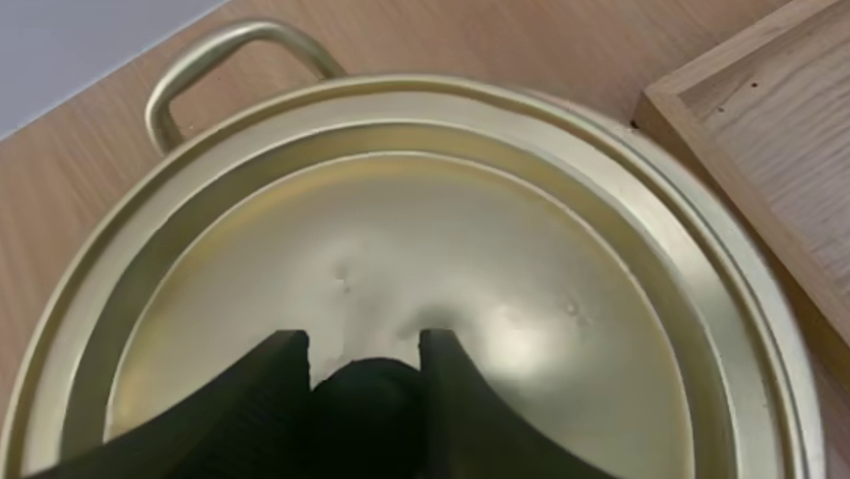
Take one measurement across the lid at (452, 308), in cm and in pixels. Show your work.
Real span ≈ 16.5 cm
Opposite edges: (76, 257), (805, 357)
Span in pixels = √((805 - 76)² + (357 - 257)²) = 736 px
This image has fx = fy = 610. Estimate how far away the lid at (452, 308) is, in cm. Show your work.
Depth = focal length · real span / span in pixels = 610 · 16.5 / 736 = 13.7 cm
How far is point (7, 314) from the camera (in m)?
0.249
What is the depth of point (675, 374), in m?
0.136
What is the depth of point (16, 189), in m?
0.267
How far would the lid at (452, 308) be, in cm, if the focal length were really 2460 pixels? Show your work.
Depth = focal length · real span / span in pixels = 2460 · 16.5 / 736 = 55.1 cm
